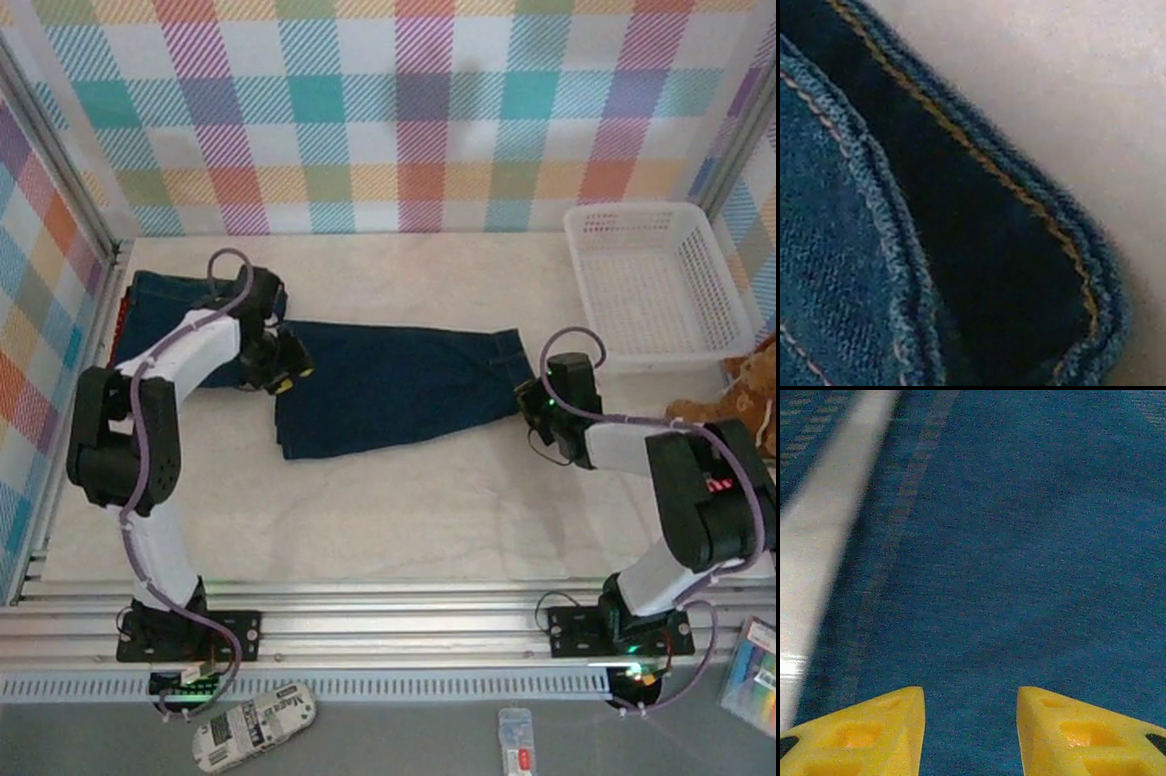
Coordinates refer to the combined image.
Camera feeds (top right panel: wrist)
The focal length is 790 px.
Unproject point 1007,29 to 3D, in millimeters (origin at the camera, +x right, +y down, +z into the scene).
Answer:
(5, -23, 108)

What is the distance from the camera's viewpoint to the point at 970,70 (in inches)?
4.47

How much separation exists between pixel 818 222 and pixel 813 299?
0.013 meters

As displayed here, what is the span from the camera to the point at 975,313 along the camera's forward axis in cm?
10.7

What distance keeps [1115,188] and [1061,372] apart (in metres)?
0.024

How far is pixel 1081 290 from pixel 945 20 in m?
0.045

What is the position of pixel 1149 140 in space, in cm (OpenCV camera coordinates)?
(2.1, -0.6, 9.5)

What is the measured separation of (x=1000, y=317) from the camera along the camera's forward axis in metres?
0.105

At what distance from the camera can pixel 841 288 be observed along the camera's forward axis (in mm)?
111

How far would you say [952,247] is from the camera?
109 mm

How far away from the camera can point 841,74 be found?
0.385 feet

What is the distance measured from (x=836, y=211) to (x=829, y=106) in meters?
0.014

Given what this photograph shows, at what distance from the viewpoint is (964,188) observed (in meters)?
0.106

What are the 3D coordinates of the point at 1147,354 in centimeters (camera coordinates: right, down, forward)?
(2.2, 2.0, 9.9)

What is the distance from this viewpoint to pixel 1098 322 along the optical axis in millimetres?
96

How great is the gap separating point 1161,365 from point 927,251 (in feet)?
0.117

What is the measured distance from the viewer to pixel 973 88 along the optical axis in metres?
0.114
